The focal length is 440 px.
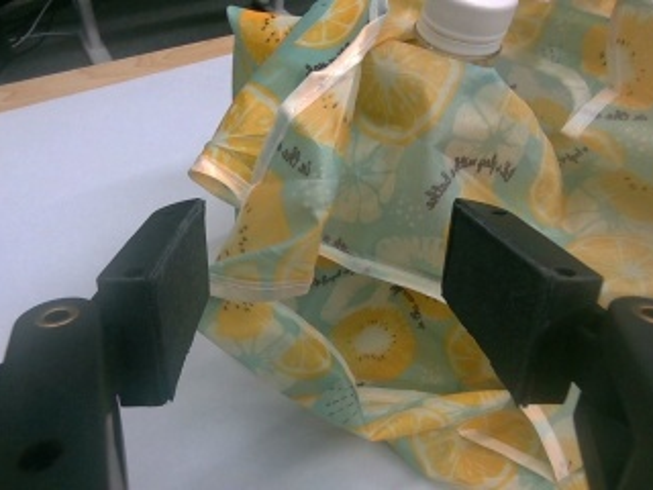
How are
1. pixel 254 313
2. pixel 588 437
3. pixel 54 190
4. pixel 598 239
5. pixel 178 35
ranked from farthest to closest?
1. pixel 178 35
2. pixel 54 190
3. pixel 598 239
4. pixel 254 313
5. pixel 588 437

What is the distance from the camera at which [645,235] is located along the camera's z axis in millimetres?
174

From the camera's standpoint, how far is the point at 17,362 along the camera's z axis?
0.058 m

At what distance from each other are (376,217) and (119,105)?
0.924 ft

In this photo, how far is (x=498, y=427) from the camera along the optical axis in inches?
8.03

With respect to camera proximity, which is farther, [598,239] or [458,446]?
[458,446]

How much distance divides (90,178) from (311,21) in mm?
210

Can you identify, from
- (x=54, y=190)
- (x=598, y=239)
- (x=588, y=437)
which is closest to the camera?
(x=588, y=437)

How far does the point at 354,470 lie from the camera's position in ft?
0.682

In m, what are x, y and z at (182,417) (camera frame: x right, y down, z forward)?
(-0.070, 0.084, 0.210)

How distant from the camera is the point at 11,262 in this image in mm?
248

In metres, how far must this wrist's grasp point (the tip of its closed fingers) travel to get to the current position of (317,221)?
0.028

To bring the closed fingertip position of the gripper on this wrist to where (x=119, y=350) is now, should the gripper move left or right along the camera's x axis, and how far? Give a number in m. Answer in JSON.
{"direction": "left", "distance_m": 0.033}

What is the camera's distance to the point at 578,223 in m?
0.181

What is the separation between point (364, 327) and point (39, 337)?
0.146 m

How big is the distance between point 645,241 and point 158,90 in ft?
1.158

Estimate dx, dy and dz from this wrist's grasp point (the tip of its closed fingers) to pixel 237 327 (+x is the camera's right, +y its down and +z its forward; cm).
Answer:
(-2.8, 3.3, 4.3)

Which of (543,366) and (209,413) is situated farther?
(209,413)

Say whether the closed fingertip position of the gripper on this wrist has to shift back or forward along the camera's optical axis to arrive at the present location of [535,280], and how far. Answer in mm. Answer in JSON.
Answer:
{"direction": "back", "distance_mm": 33}

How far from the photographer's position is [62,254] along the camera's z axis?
10.09 inches

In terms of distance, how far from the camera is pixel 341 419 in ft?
0.585

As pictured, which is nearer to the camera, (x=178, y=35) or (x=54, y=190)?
(x=54, y=190)

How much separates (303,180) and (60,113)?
0.294 meters

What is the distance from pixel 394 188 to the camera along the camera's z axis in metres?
0.163

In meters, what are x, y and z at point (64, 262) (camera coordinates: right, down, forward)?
(-0.156, 0.010, 0.253)

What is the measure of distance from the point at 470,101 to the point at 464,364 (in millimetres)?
109

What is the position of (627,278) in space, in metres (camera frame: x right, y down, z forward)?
(0.111, 0.012, 0.170)
